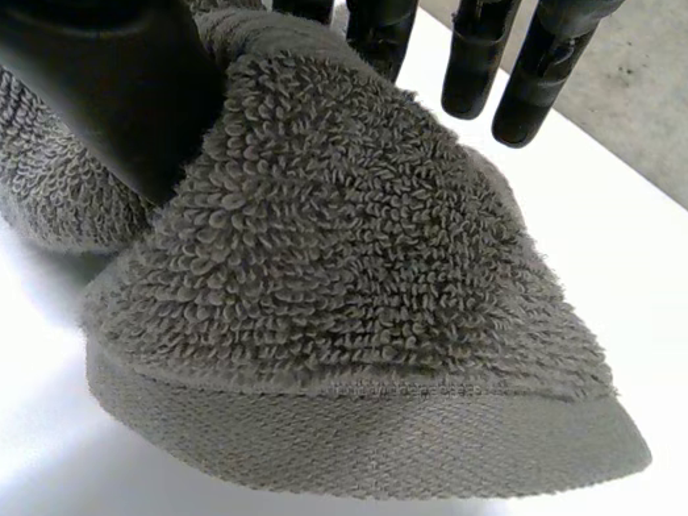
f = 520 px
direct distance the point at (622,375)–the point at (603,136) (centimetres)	35
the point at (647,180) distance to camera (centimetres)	60
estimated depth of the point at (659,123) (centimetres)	59
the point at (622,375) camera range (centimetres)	39
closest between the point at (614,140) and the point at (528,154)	point at (528,154)
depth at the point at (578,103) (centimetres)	63
